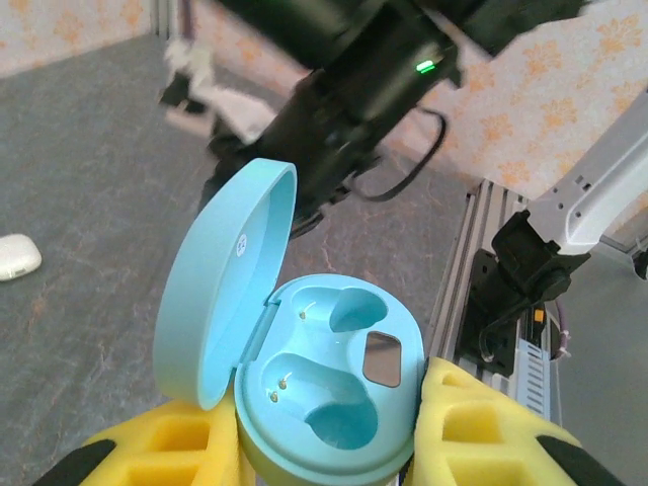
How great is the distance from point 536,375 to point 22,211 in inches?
24.57

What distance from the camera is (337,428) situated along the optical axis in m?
0.081

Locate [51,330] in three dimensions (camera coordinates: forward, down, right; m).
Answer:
(0.363, 0.080, -0.246)

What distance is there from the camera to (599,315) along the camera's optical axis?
22.93 inches

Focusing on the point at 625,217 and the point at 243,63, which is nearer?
the point at 625,217

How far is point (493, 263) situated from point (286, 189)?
0.554 metres

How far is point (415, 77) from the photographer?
0.641ft

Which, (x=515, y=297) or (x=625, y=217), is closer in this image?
(x=515, y=297)

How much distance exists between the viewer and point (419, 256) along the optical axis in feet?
1.849

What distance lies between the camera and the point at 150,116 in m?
0.615

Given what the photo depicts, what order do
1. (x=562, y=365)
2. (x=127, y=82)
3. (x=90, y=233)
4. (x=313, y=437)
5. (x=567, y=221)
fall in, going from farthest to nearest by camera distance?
(x=127, y=82) → (x=562, y=365) → (x=90, y=233) → (x=567, y=221) → (x=313, y=437)

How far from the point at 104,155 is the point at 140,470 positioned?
22.27 inches

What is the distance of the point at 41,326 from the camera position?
1.189ft

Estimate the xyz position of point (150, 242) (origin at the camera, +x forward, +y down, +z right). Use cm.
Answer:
(45.8, -0.2, -19.5)

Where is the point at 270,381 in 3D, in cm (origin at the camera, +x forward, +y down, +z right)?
(8.1, 2.8, -1.0)

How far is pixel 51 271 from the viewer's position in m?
0.401

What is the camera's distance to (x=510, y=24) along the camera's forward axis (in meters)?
0.174

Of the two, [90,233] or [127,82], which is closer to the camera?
[90,233]

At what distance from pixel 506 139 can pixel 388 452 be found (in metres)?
0.742

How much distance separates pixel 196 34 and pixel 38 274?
635 millimetres

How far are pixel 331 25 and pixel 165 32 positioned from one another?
32.10 inches

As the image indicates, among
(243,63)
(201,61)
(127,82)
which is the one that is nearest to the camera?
(201,61)

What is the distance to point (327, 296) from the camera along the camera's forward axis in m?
0.107
